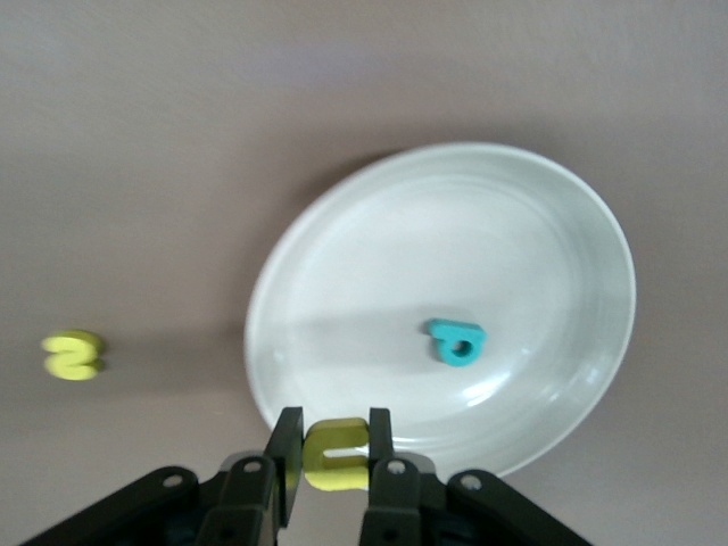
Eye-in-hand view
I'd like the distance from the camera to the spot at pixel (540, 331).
24.9 cm.

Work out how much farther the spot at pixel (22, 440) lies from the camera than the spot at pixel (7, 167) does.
4.9 cm.

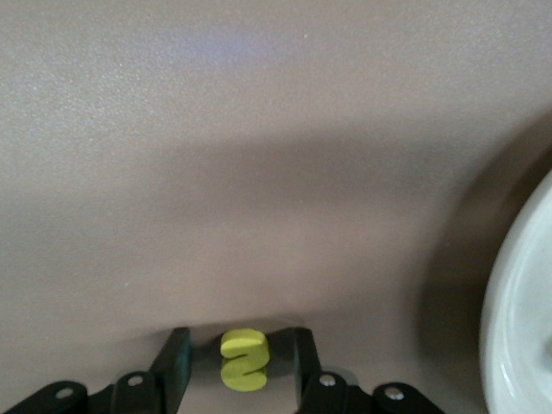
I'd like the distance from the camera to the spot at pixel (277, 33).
13.1 cm.

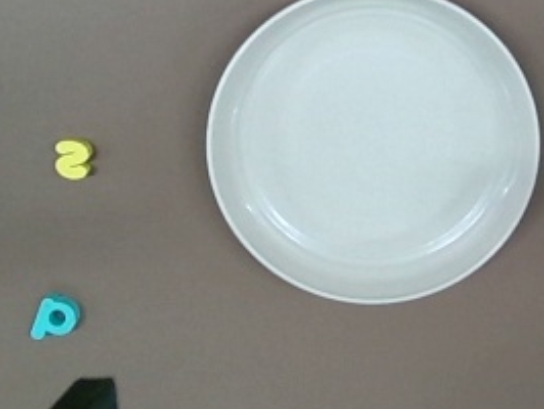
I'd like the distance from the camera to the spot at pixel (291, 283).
50.4 cm.

